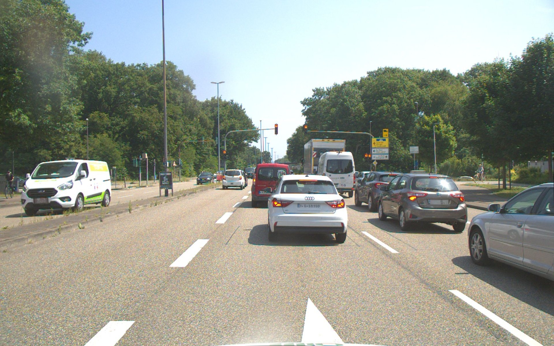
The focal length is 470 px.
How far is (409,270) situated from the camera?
23.7ft

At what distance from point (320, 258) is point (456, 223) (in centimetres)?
576

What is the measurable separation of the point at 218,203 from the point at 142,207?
455cm

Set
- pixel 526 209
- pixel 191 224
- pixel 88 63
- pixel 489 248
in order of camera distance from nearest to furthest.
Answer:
1. pixel 526 209
2. pixel 489 248
3. pixel 191 224
4. pixel 88 63

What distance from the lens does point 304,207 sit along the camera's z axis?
31.9ft

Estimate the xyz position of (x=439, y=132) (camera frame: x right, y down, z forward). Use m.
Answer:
(18.19, -4.13, 53.59)

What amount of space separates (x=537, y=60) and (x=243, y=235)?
21.4 metres

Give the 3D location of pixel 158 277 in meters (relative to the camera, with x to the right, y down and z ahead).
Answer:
(-1.77, 1.47, 6.69)

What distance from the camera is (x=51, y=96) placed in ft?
88.5

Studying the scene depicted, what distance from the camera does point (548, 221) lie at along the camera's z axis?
6.10 m

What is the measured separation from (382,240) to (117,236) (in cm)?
595

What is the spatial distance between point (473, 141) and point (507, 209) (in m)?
25.6

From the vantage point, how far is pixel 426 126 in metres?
54.3

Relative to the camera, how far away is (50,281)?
6.32m

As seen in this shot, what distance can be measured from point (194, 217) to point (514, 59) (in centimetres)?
2141

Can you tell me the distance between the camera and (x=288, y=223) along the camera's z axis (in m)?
9.61

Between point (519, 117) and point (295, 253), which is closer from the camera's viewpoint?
point (295, 253)

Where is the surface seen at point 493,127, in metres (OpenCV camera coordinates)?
(12.04, -2.35, 26.49)

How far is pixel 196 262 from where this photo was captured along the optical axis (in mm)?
7778

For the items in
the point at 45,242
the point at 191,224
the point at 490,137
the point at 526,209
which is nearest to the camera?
the point at 526,209

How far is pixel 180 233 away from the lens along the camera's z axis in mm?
11067

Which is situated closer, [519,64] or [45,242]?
[45,242]

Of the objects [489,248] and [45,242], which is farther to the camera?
[45,242]
